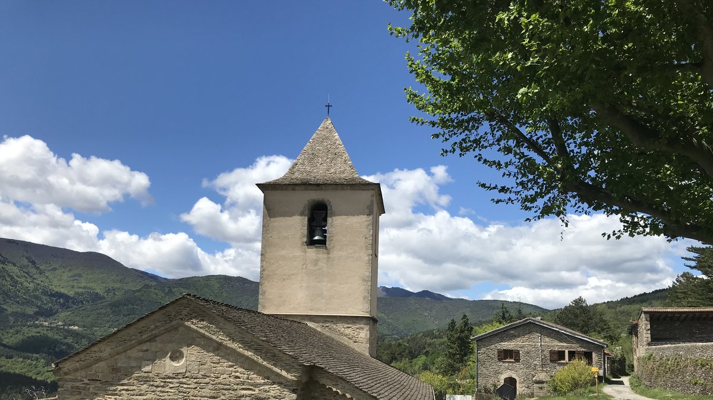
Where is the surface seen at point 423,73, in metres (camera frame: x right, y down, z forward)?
(1.63, -3.07, 12.51)

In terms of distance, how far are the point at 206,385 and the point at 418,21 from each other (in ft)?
24.1

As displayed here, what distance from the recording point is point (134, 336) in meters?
8.38

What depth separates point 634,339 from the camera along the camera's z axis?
38.7 m

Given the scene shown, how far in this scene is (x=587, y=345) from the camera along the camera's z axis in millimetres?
34219

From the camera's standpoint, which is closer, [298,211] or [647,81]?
[647,81]

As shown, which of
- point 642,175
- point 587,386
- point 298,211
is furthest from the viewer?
point 587,386

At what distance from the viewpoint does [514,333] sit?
117 ft

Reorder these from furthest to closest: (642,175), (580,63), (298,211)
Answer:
(298,211) > (642,175) > (580,63)

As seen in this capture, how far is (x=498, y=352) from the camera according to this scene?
3559cm

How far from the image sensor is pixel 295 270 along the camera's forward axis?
1551 centimetres

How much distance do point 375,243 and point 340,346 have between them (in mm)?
4472

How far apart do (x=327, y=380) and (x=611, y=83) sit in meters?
6.27

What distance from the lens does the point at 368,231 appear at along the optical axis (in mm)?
15586

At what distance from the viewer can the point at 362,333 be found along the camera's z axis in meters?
15.0

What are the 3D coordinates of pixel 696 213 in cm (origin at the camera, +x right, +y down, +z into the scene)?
(655, 26, 987)

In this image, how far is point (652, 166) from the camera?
386 inches

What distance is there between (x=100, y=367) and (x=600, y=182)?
32.8 feet

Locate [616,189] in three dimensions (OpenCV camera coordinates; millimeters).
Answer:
(4890, -190, 9641)

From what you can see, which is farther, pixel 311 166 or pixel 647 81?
pixel 311 166

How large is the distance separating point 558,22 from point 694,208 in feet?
16.3

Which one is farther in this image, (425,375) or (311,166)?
(425,375)

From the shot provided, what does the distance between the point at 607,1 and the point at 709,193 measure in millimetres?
5101
